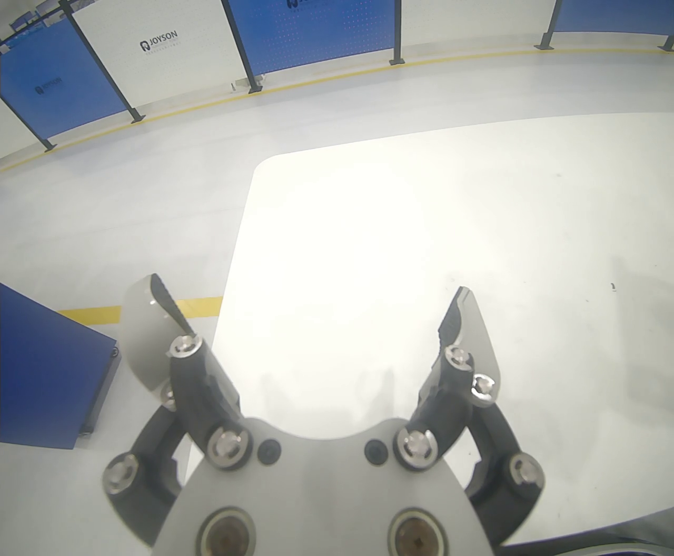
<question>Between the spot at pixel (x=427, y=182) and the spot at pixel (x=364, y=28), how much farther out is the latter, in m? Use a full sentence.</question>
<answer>The front-to-back separation from the spot at pixel (x=427, y=182) back to the spot at pixel (x=364, y=28) is 1.78 m.</answer>
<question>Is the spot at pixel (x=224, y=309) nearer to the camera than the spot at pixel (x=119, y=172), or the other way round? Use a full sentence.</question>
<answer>Between the spot at pixel (x=224, y=309) and the spot at pixel (x=119, y=172), the nearer to the camera turns out to be the spot at pixel (x=224, y=309).</answer>
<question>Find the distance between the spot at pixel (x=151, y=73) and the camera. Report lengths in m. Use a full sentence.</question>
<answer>The spot at pixel (x=151, y=73) sits 2.53 m from the camera.</answer>
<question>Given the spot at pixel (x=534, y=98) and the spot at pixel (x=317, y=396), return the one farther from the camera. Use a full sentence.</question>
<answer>In this photo, of the spot at pixel (x=534, y=98) and the spot at pixel (x=317, y=396), the more distant one is the spot at pixel (x=534, y=98).</answer>
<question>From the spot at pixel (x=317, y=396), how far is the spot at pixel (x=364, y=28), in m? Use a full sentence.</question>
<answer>A straight line from the spot at pixel (x=317, y=396) to the spot at pixel (x=364, y=28) would be 3.12 m long.</answer>
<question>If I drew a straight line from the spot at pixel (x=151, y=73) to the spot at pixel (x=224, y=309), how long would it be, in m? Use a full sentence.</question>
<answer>The spot at pixel (x=151, y=73) and the spot at pixel (x=224, y=309) sit about 3.60 m from each other.</answer>
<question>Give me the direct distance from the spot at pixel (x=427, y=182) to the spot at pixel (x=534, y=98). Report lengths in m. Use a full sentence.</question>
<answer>In the real scene, the spot at pixel (x=427, y=182) and the spot at pixel (x=534, y=98) are separated by 2.24 m, point to point.</answer>
